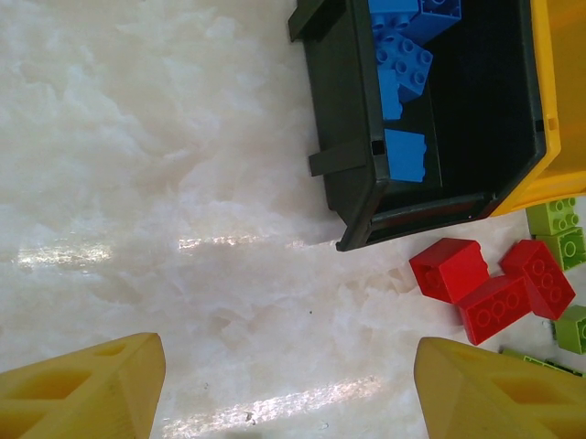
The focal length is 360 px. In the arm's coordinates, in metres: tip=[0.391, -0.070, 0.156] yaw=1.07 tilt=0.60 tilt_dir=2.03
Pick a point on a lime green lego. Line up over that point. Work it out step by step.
Lime green lego: at (550, 219)
Where the gripper would land: (207, 282)
Gap right in the picture ≈ 0.281 m
Gap up in the picture ≈ 0.043 m
Picture right, in the arm's axes = (cos(yaw), sin(yaw)) = (cos(1.07), sin(1.07)) = (0.480, 0.877)
Picture up, in the arm's axes = (-sin(yaw), cos(yaw)) = (-0.877, 0.480)
Move = gap right × picture right + gap up × picture up = 0.281 × (0.480, 0.877) + 0.043 × (-0.877, 0.480) = (0.097, 0.267) m
Goal = tip + move = (0.391, -0.070) + (0.097, 0.267) = (0.488, 0.197) m
Distance to move = √(0.097² + 0.267²) = 0.284 m
Lined up before the move (within 0.02 m)? 0.284 ≥ 0.02, so no
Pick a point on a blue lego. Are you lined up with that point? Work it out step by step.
Blue lego: at (406, 146)
Where the gripper would land: (207, 282)
Gap right in the picture ≈ 0.118 m
Gap up in the picture ≈ 0.086 m
Picture right, in the arm's axes = (cos(yaw), sin(yaw)) = (cos(1.07), sin(1.07)) = (0.480, 0.877)
Picture up, in the arm's axes = (-sin(yaw), cos(yaw)) = (-0.877, 0.480)
Move = gap right × picture right + gap up × picture up = 0.118 × (0.480, 0.877) + 0.086 × (-0.877, 0.480) = (-0.019, 0.145) m
Goal = tip + move = (0.391, -0.070) + (-0.019, 0.145) = (0.372, 0.075) m
Distance to move = √((-0.019)² + 0.145²) = 0.146 m
Lined up (within 0.02 m)? 0.146 ≥ 0.02, so no
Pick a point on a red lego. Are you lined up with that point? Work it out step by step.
Red lego: at (529, 260)
Where the gripper would land: (207, 282)
Gap right in the picture ≈ 0.256 m
Gap up in the picture ≈ 0.009 m
Picture right, in the arm's axes = (cos(yaw), sin(yaw)) = (cos(1.07), sin(1.07)) = (0.480, 0.877)
Picture up, in the arm's axes = (-sin(yaw), cos(yaw)) = (-0.877, 0.480)
Move = gap right × picture right + gap up × picture up = 0.256 × (0.480, 0.877) + 0.009 × (-0.877, 0.480) = (0.115, 0.229) m
Goal = tip + move = (0.391, -0.070) + (0.115, 0.229) = (0.506, 0.159) m
Distance to move = √(0.115² + 0.229²) = 0.256 m
Lined up (within 0.02 m)? 0.256 ≥ 0.02, so no
